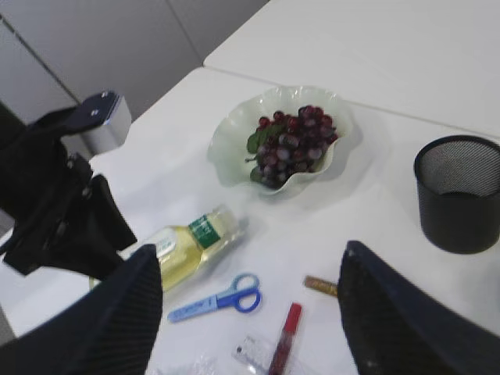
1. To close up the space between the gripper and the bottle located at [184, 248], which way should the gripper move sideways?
left
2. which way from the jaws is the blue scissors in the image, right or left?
left
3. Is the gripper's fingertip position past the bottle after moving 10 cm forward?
nope
